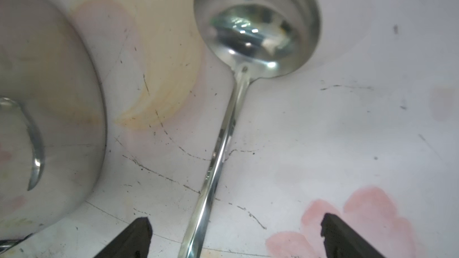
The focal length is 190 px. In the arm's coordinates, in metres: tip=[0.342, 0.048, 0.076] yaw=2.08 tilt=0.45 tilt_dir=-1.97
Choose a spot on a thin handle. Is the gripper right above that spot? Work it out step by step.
Thin handle: pixel (194, 236)
Spot straight below the gripper: (256, 176)
Offset right in the image ≈ -0.058 m
Offset up in the image ≈ -0.064 m
Image right, in the arm's axes = (cos(yaw), sin(yaw)) = (cos(2.08), sin(2.08)) = (-0.487, 0.873)
Image up, in the arm's axes = (-sin(yaw), cos(yaw)) = (-0.873, -0.487)
Move = offset right · image right + offset up · image up = -0.058 · (-0.487, 0.873) + (-0.064) · (-0.873, -0.487) = (0.084, -0.019) m
Goal = tip + move = (0.342, 0.048) + (0.084, -0.019) = (0.426, 0.029) m
Distance to move = √(0.084² + (-0.019)²) = 0.086 m
Lined up (within 0.02 m)? 0.086 ≥ 0.02, so no
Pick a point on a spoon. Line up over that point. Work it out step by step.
Spoon: pixel (233, 13)
Spot straight below the gripper: (256, 176)
Offset right in the image ≈ -0.015 m
Offset up in the image ≈ 0.115 m
Image right, in the arm's axes = (cos(yaw), sin(yaw)) = (cos(2.08), sin(2.08)) = (-0.487, 0.873)
Image up, in the arm's axes = (-sin(yaw), cos(yaw)) = (-0.873, -0.487)
Move = offset right · image right + offset up · image up = -0.015 · (-0.487, 0.873) + 0.115 · (-0.873, -0.487) = (-0.093, -0.069) m
Goal = tip + move = (0.342, 0.048) + (-0.093, -0.069) = (0.249, -0.021) m
Distance to move = √((-0.093)² + (-0.069)²) = 0.116 m
Already lined up (within 0.02 m)? 0.116 ≥ 0.02, so no
